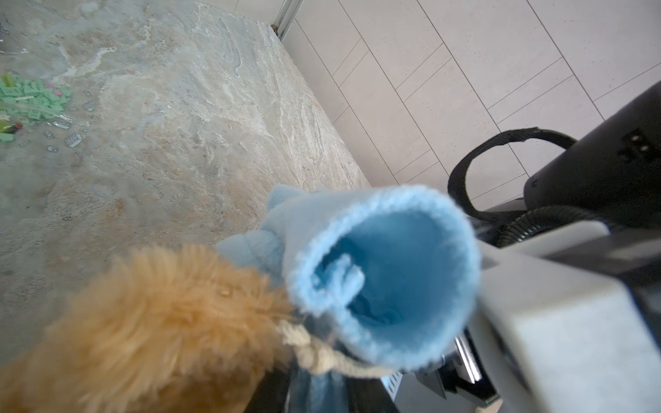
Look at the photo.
Along the viewing direction, how far away is the spot at pixel x=586, y=59? Tell me briefly.

0.431 meters from the camera.

Along the viewing direction, how far away is the spot at pixel x=155, y=131? Tell me briefly.

0.335 meters from the camera.

Along the viewing direction, how far away is the spot at pixel x=46, y=222? Tell me briefly.

0.229 meters from the camera.

Along the viewing direction, how far away is the spot at pixel x=236, y=78? Tell me briefly.

0.492 meters from the camera.

Along the viewing direction, how far away is the spot at pixel x=154, y=236? Tell me briefly.

0.282 meters from the camera.

Along the viewing direction, how far away is the spot at pixel x=227, y=172? Tell me briefly.

0.384 meters from the camera.

If I'm looking through this camera, how far away is the spot at pixel x=345, y=88? Tell me briefly.

0.689 meters from the camera.

How distant is the spot at pixel x=345, y=88 from the spot at pixel x=586, y=59? Tell me briefly.

Around 0.500 meters.

